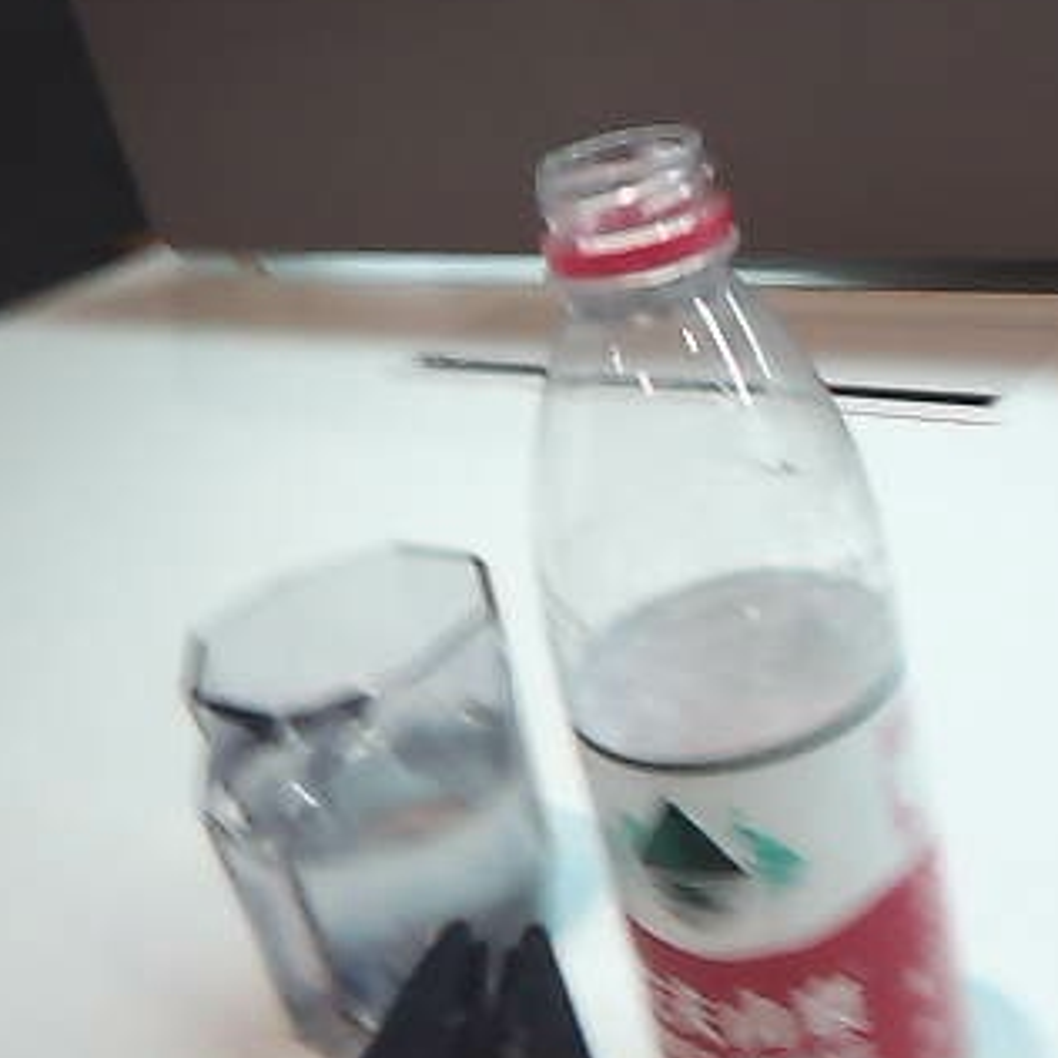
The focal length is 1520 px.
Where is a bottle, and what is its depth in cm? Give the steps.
Pixel: (711, 564)
Edges: (560, 674), (893, 614)
Size in the image = sqrt((893 - 560)**2 + (674 - 614)**2) = 338 px
Actual size ~ 5.8 cm
Distance from the camera = focal length * actual size / size in the image = 1520 * 5.8 / 338 = 26.1 cm
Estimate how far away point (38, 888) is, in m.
0.487
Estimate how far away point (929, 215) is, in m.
0.791
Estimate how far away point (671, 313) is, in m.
0.247
